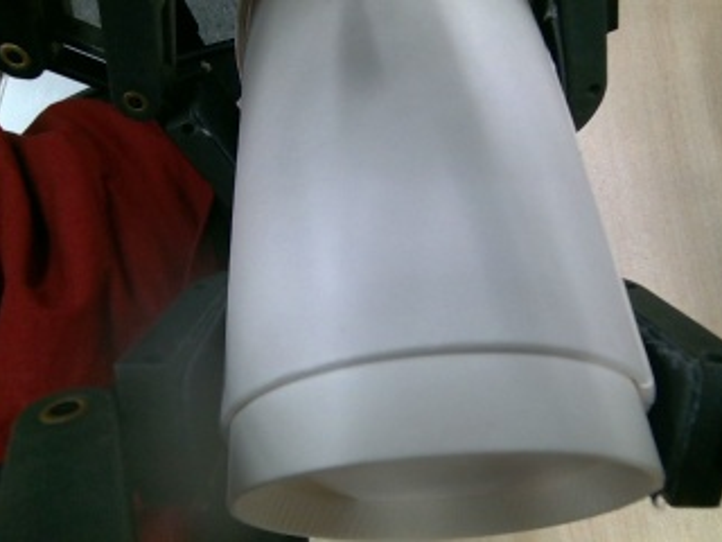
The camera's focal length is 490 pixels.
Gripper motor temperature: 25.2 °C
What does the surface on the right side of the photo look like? It is a light brown surface that looks like wood.
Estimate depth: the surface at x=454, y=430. Looks like 2.0 inches.
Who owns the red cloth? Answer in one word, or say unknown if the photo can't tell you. Unknown
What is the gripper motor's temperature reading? The gripper motor's temperature reads 25.2 °C.
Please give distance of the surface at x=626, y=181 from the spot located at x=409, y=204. Around 5.3 inches.
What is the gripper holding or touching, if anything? A white cup-like object
